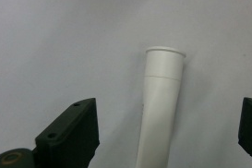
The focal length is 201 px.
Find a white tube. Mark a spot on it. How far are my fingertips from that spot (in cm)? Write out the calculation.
Where the fingertips would meet: at (170, 108), depth ≈ 11.4 cm
White tube: at (159, 118), depth ≈ 12.9 cm
Forward = object depth − fingertip depth = 12.9 − 11.4 = 1.5 cm
Right of the fingertips ≈ -0.6 cm
Down from the fingertips ≈ 0.8 cm
Total distance = √(forward² + right² + down²) = √(1.5² + (-0.6)² + 0.8²) = 1.8 cm
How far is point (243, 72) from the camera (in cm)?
15.0
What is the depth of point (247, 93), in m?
0.149
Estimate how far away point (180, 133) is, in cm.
14.7
